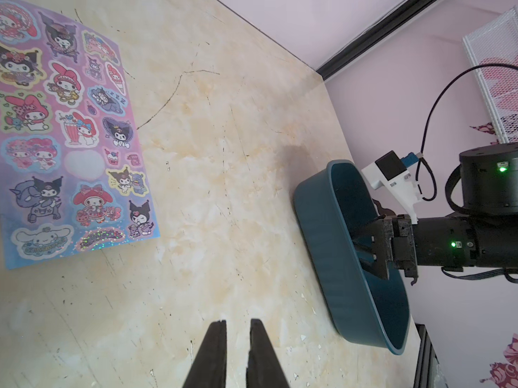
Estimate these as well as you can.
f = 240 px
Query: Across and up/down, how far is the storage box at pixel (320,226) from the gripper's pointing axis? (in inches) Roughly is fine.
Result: right by 5, down by 3
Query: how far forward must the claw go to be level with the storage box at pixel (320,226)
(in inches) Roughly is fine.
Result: 8
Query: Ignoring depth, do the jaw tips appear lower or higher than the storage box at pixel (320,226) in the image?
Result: lower
